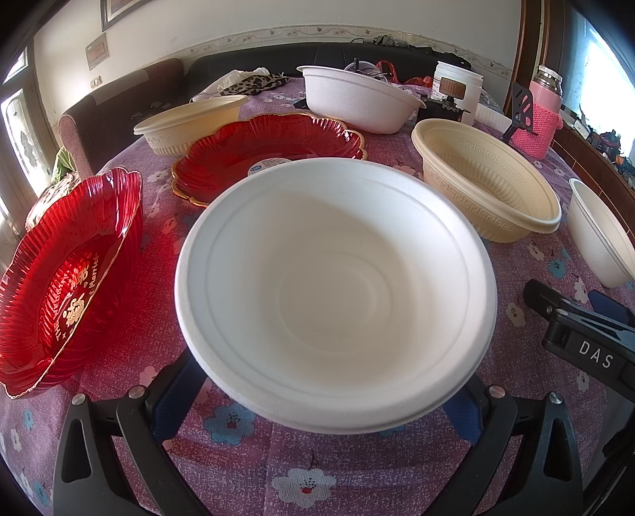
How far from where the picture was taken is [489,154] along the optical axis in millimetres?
185

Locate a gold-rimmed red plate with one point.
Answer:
(270,155)

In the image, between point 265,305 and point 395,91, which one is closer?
point 265,305

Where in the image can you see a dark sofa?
(118, 99)

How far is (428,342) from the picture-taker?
0.286ft

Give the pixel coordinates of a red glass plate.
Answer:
[71, 278]

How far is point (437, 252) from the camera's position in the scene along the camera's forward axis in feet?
0.352

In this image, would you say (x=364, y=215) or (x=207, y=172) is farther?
(x=207, y=172)

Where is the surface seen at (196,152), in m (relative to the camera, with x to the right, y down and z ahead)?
(-0.113, -0.108, 0.191)

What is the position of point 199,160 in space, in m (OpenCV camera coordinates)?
(-0.108, -0.099, 0.191)

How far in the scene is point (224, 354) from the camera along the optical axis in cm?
7.0

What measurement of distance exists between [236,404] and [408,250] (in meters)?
0.112

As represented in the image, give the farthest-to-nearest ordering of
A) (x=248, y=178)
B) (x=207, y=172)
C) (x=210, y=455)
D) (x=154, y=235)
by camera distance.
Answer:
(x=207, y=172), (x=154, y=235), (x=248, y=178), (x=210, y=455)

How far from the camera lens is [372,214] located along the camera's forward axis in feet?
0.413

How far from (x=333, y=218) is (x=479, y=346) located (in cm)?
9.4

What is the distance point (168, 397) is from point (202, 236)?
6.6 centimetres

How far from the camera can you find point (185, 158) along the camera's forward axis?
0.181 m

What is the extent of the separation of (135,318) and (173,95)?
1.708 m

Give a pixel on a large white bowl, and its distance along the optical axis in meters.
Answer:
[337,286], 0.123 meters

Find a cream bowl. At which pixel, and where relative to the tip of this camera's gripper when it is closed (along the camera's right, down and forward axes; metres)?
[190,123], offset (-0.128, -0.181, 0.061)

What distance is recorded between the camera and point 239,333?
0.086 m

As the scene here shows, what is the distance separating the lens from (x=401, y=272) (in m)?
0.121
